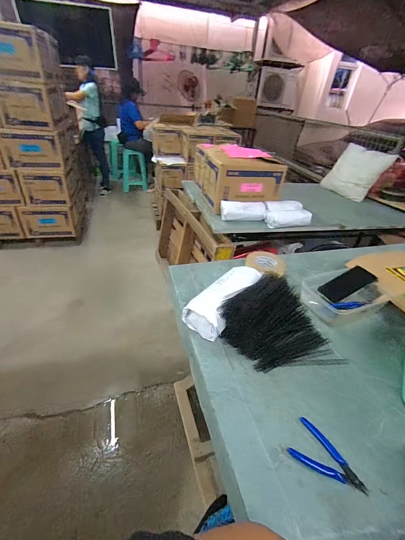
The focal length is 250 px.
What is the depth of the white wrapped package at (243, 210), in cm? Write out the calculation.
Edges: (220, 210), (266, 212)
True size ≈ 26.6 cm
Apparent size = √((266 - 220)² + (212 - 210)²) = 46 px
Depth = focal length × true size / apparent size = 250 × 26.6 / 46 = 144.6 cm
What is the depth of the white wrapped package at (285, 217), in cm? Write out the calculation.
Edges: (264, 220), (312, 217)
True size ≈ 27.0 cm
Apparent size = √((312 - 264)² + (220 - 217)²) = 48 px
Depth = focal length × true size / apparent size = 250 × 27.0 / 48 = 140.6 cm
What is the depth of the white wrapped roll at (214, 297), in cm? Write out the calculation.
Edges: (250, 267), (201, 337)
True size ≈ 23.0 cm
Apparent size = √((250 - 201)² + (337 - 267)²) = 85 px
Depth = focal length × true size / apparent size = 250 × 23.0 / 85 = 67.6 cm
